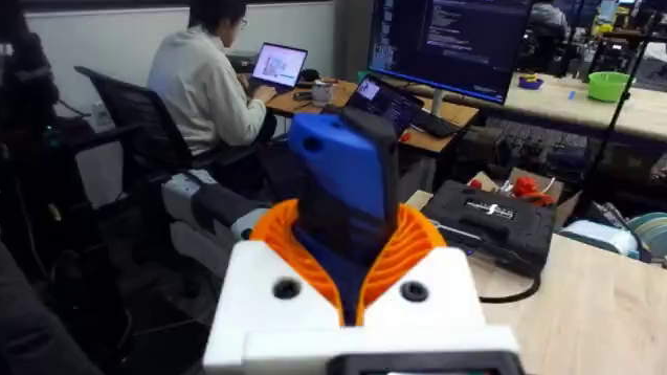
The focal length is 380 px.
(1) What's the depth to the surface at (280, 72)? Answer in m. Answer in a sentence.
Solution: The distance from the camera to the surface at (280, 72) comes out to 2.03 metres.
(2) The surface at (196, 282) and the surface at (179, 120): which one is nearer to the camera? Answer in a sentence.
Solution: Between the surface at (196, 282) and the surface at (179, 120), the lens is nearest to the surface at (179, 120).
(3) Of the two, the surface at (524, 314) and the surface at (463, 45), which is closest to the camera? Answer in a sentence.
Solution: Comparing the surface at (524, 314) with the surface at (463, 45), the nearer to the camera is the surface at (524, 314).
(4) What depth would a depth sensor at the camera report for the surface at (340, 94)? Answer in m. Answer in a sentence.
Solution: In camera coordinates, the surface at (340, 94) has a depth of 1.89 metres.
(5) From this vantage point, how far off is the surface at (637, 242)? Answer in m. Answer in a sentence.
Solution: The z-distance from the camera to the surface at (637, 242) is 0.80 metres.
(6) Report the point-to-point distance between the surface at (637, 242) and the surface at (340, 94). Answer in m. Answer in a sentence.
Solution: Measured in 3D, the distance from the surface at (637, 242) to the surface at (340, 94) is 1.38 metres.
